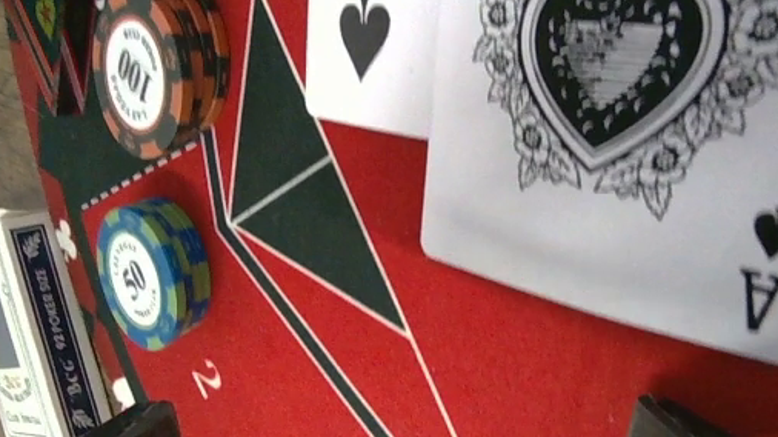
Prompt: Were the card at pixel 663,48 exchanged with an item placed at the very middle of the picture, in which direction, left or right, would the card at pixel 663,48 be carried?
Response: left

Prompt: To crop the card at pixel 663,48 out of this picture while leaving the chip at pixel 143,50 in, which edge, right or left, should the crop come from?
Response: right

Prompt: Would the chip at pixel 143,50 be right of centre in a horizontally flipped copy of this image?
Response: yes

